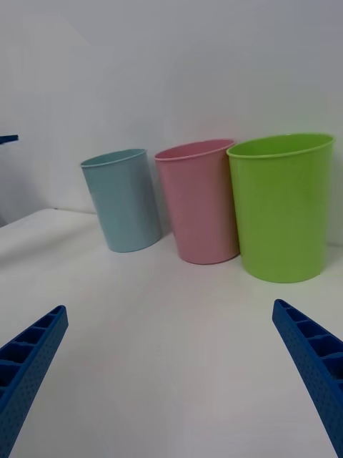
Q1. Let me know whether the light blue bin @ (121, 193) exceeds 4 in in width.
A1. yes

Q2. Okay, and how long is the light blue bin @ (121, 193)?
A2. approximately 10.1 in

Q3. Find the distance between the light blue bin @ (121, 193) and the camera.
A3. approximately 23.7 in

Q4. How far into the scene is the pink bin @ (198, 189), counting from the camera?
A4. approximately 18.9 in

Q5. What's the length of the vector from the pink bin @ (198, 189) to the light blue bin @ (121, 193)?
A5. approximately 7.6 in

